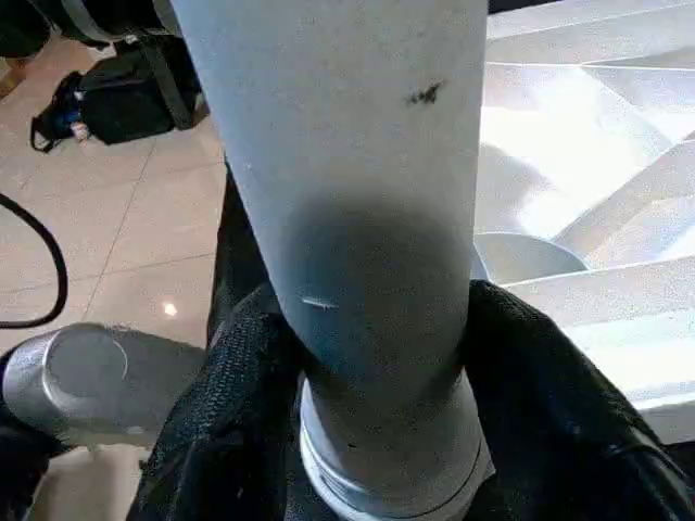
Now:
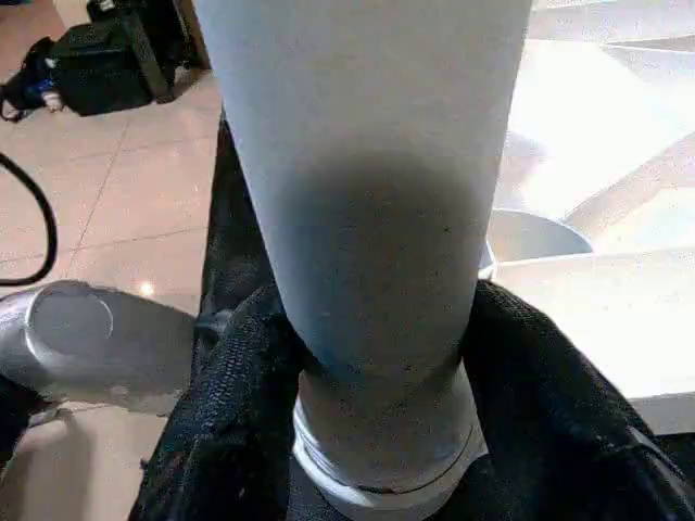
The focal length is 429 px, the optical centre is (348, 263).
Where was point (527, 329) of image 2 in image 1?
on the gripper
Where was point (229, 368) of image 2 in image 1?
on the gripper
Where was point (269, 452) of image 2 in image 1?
on the gripper
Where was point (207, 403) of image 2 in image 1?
on the gripper
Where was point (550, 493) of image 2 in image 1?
on the gripper
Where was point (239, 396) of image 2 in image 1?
on the gripper
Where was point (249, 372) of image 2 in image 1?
on the gripper
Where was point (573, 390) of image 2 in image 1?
on the gripper
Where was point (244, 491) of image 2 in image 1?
on the gripper
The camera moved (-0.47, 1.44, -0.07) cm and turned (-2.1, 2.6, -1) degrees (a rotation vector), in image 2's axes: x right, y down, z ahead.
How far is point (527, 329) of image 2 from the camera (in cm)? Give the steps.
Match in image 1: it moves with the camera, so can't triangulate
Estimated depth ≈ 8.3 cm
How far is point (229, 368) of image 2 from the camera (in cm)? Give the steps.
Match in image 1: it moves with the camera, so can't triangulate
Estimated depth ≈ 7.8 cm
